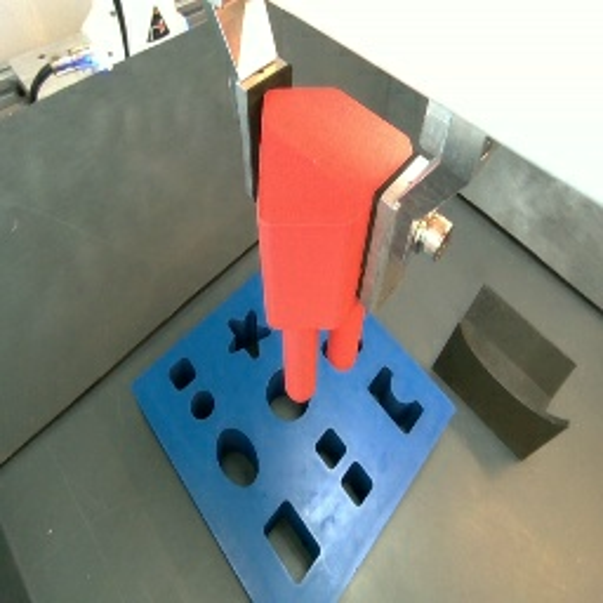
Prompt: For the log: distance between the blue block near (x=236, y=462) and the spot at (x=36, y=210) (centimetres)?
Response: That's roughly 24.6 cm.

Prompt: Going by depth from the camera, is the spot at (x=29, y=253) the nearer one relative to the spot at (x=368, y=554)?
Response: yes

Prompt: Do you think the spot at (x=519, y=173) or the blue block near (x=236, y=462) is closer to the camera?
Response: The blue block near (x=236, y=462) is closest.

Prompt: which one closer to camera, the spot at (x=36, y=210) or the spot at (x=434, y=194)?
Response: The nearer one is the spot at (x=434, y=194).

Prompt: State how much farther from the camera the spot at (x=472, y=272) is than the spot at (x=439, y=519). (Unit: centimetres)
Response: The gap is 15.2 cm.

